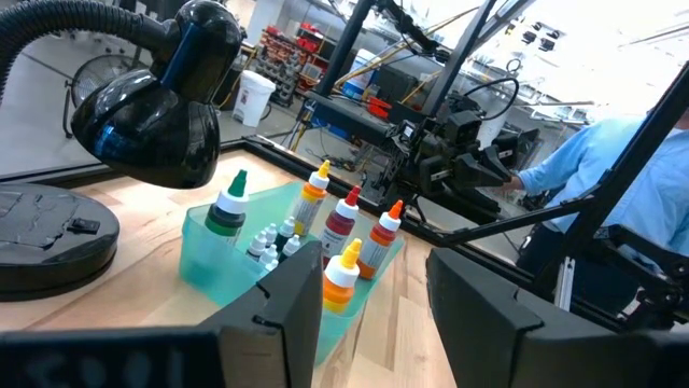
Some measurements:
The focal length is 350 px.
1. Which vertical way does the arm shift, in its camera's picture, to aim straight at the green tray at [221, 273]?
For the jaws to point directly at the green tray, the camera frame direction is down.
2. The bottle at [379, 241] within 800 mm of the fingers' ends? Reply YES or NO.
YES
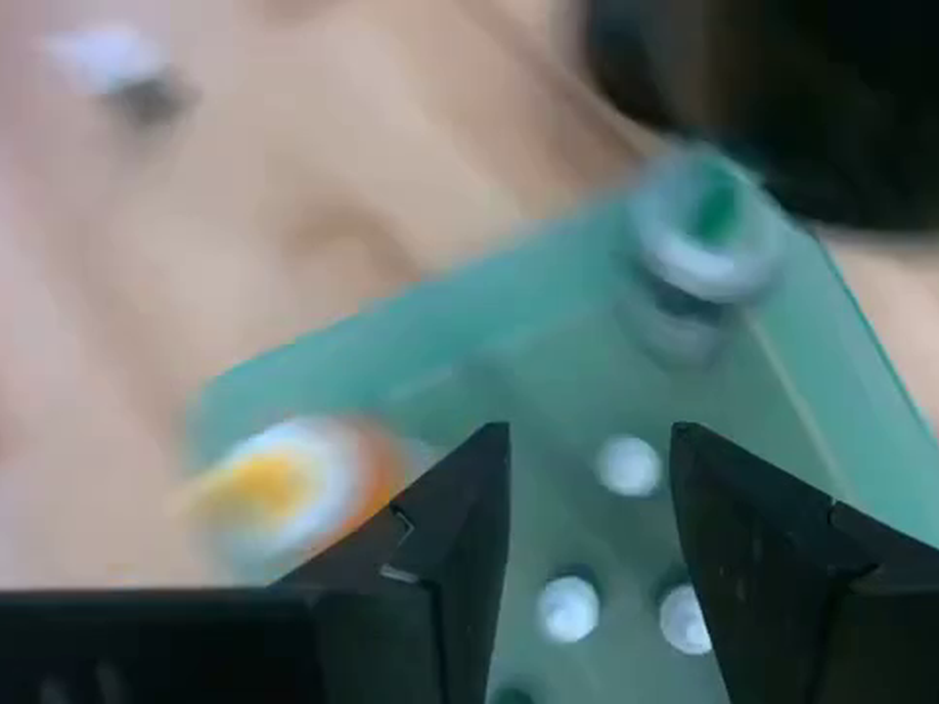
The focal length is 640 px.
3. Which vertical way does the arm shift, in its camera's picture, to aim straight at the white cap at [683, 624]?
For the jaws to point directly at the white cap at [683, 624], the camera frame direction is down.
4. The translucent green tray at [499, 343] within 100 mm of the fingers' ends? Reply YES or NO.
NO
